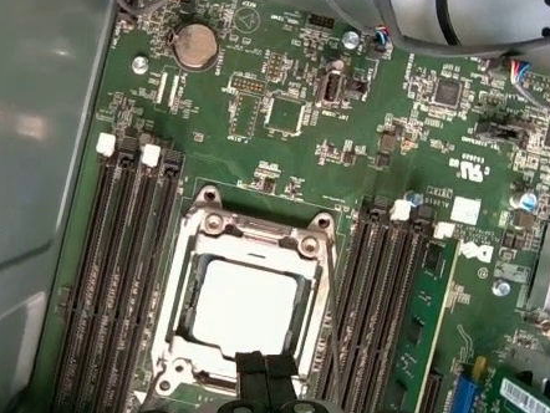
What is the distance between the camera and the point at column 377, row 392?
24.5 cm

From where this photo was taken, how far away is the point at column 419, row 295?
23.3 cm

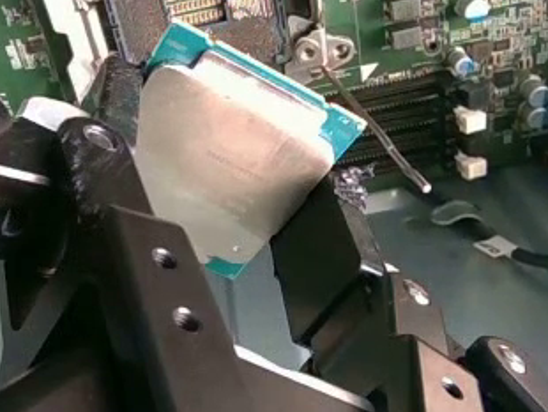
What is the distance between the camera and the cpu at column 241, row 149?
14.2 cm

From where this photo was taken, how far away is the point at column 313, row 305?
13.6 cm

